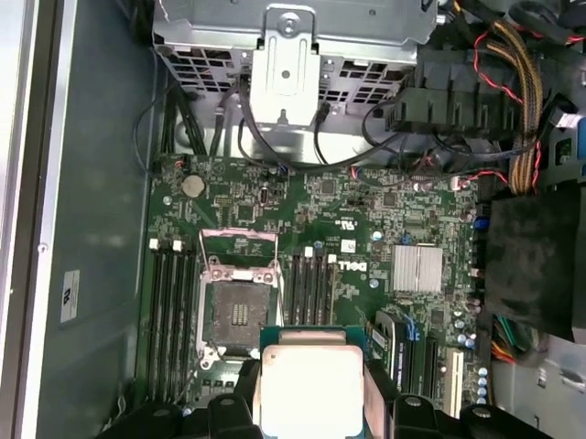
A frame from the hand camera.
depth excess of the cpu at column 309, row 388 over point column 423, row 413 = 4.7 centimetres.
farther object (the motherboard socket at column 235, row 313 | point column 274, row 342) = The motherboard socket at column 235, row 313.
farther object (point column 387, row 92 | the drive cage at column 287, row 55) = Point column 387, row 92.
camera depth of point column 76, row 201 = 21.8 centimetres.
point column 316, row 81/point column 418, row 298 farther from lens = Point column 418, row 298.
